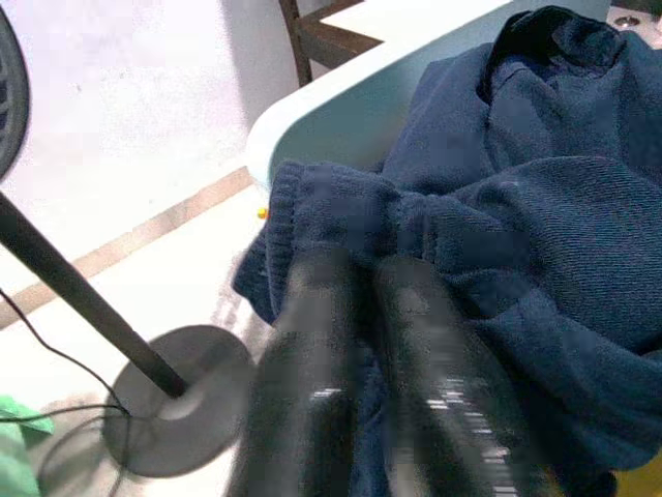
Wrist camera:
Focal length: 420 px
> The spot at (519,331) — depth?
~3.5 inches
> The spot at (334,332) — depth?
~2.5 inches
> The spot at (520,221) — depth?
~3.9 inches
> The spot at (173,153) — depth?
~38.3 inches
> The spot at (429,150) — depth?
~6.1 inches
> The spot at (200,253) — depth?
~39.4 inches
